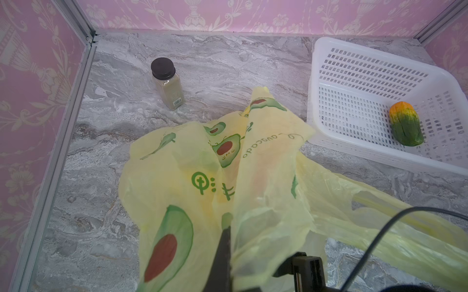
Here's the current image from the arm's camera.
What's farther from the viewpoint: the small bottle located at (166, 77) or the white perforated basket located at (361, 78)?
the white perforated basket
